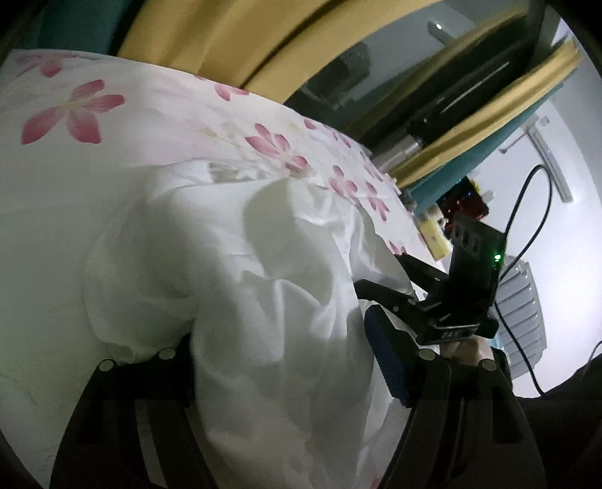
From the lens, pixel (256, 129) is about 28.3cm away.
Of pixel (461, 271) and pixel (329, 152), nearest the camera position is pixel (461, 271).
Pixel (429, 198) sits 105.4cm from the camera.
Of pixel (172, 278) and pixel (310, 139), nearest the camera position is pixel (172, 278).
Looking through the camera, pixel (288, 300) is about 10.2cm away.
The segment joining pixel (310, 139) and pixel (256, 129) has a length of 14.1cm.
